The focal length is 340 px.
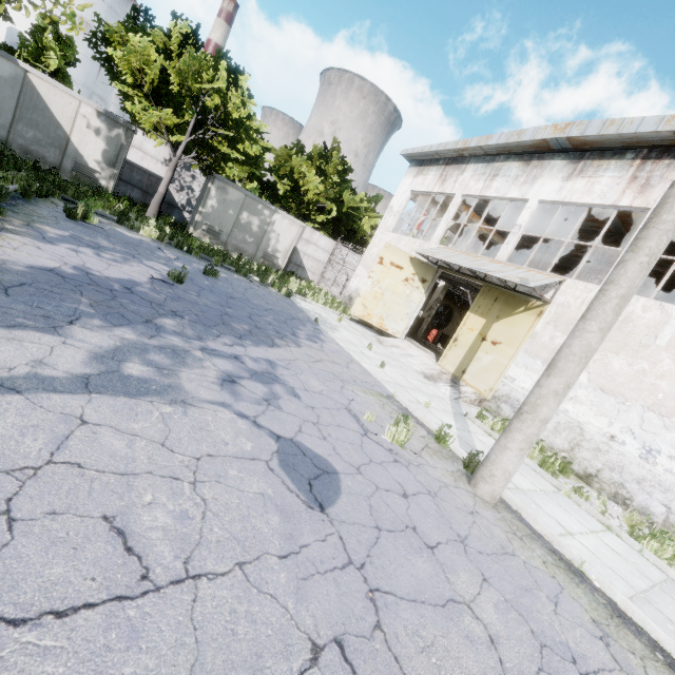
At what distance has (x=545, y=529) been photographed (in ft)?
16.8

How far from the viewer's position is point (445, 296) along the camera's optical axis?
2595 centimetres

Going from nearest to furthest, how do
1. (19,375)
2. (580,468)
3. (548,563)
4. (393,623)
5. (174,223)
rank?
(393,623) → (19,375) → (548,563) → (580,468) → (174,223)

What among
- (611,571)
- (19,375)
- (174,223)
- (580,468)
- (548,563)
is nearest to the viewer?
(19,375)

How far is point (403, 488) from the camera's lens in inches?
175

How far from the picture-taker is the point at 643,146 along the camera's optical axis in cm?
1091

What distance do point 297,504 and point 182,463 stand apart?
1.13 m

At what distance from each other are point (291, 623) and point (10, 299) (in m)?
4.77

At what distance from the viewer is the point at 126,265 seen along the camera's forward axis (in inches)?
302

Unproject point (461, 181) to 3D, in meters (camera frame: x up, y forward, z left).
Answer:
(7.71, 16.73, -6.14)

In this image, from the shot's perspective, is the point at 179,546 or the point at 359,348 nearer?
the point at 179,546

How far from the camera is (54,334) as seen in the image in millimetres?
3865

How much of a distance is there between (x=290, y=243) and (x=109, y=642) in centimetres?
1967

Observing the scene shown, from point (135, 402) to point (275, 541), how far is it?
2.00 meters

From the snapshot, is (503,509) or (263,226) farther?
(263,226)

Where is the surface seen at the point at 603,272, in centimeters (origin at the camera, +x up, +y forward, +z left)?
(442, 2300, -1815)

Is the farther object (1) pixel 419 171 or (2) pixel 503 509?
(1) pixel 419 171

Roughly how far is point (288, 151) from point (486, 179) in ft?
45.3

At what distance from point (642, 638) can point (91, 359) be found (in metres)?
7.10

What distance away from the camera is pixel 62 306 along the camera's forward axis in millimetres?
4562

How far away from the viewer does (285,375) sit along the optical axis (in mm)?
6113

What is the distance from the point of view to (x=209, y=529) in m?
2.53

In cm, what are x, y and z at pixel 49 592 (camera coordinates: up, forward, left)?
(-132, 175, 150)
